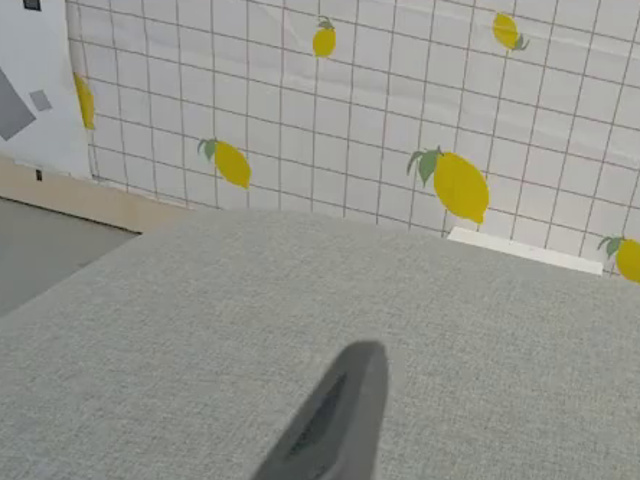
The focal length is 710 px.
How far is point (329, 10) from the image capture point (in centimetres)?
95.9

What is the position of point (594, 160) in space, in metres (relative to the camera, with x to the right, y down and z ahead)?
(0.355, -0.109, 0.886)

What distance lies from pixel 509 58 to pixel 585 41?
0.097 meters

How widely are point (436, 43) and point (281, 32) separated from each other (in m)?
0.210

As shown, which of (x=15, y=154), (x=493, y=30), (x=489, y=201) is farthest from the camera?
(x=15, y=154)

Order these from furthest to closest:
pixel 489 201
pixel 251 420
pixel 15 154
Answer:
pixel 15 154 > pixel 489 201 > pixel 251 420

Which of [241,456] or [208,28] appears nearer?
[241,456]

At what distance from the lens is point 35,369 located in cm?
35.5

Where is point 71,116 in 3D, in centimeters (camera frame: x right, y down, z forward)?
(-36.2, -18.3, 119.8)

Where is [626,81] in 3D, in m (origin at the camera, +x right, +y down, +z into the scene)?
(0.373, -0.201, 0.833)

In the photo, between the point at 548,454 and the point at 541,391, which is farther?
the point at 541,391

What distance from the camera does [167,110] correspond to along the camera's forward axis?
1.125 metres

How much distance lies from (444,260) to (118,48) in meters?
0.804

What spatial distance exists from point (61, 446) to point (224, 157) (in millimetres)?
843

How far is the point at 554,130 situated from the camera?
2.933 feet

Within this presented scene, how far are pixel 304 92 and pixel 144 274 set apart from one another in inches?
24.79

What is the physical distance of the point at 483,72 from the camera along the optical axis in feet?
2.972

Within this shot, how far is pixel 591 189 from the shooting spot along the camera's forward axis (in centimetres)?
90.3

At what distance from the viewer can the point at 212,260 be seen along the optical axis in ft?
1.485

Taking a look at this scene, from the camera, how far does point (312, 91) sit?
3.335 ft

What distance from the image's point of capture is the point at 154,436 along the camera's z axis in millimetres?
303

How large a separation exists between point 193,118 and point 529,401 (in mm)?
883

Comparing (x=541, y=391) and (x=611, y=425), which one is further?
(x=541, y=391)
